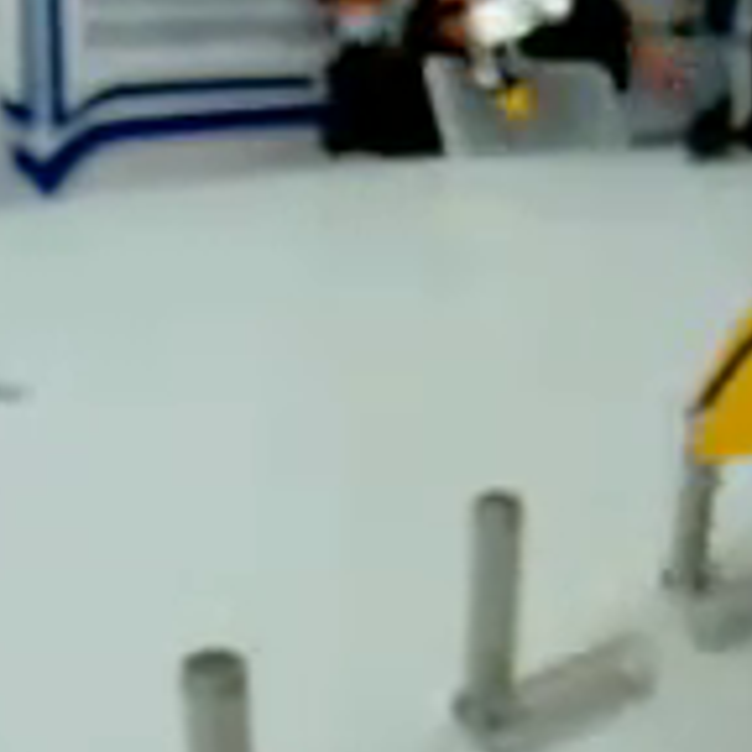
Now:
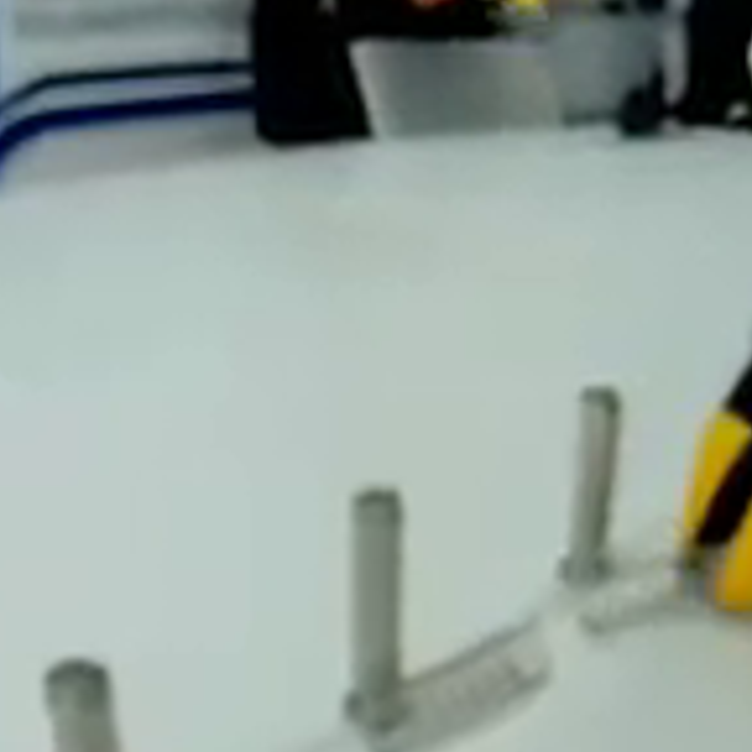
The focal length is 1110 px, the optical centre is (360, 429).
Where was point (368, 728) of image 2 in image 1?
[478, 729]
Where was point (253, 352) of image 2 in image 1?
[340, 360]
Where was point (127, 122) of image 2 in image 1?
[198, 133]
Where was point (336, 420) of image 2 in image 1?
[430, 428]
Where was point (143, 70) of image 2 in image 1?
[214, 82]
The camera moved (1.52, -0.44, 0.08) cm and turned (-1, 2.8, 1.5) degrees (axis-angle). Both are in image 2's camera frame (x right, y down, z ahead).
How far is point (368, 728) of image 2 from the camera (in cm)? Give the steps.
In image 1: (478, 729)
Lens distortion: too large to triangulate
Depth ~ 25.9 cm
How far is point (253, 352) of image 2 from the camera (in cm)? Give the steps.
In image 1: (340, 360)
Lens distortion: small
Without the rotation = (340, 360) rotated by (1, -2.8, -1.5) degrees = (284, 342)
Parallax in x = 284 - 253 = 31 px
Pixels from centre = 284 - 360 = -76 px
Depth = (focal length * move right - pixels from centre * move ahead) / parallax = (1110 * 1.52 - (-76) * 0.08) / 31 = (1687.2 - (-6.08)) / 31 = 1693.28 / 31 = 54.6 cm
